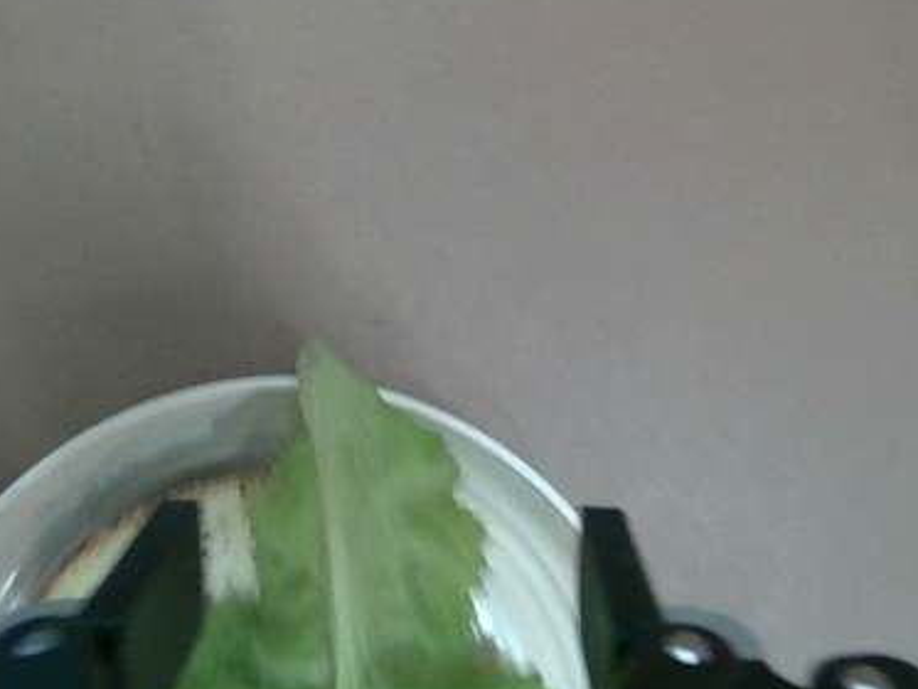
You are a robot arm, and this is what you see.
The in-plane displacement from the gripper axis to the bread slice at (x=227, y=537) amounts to 48 mm left and 35 mm down.
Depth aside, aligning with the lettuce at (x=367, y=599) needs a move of 8 mm left and 28 mm down.
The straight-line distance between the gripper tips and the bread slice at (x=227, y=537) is 98 mm.
